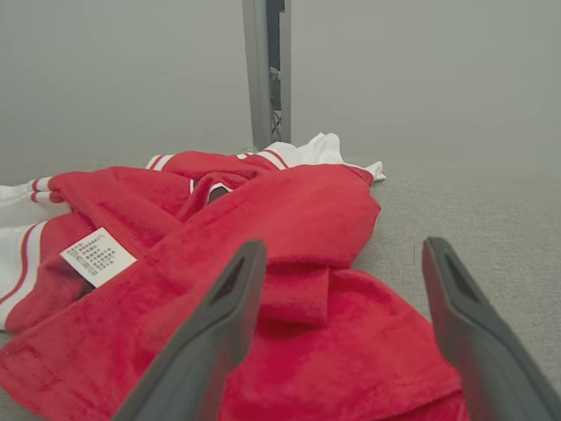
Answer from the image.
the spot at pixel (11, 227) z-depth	27.8 centimeters.
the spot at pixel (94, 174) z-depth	26.8 centimeters.
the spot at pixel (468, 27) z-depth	57.1 centimeters.
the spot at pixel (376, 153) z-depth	69.2 centimeters.
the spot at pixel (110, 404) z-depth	16.7 centimeters.
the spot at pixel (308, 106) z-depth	66.8 centimeters.
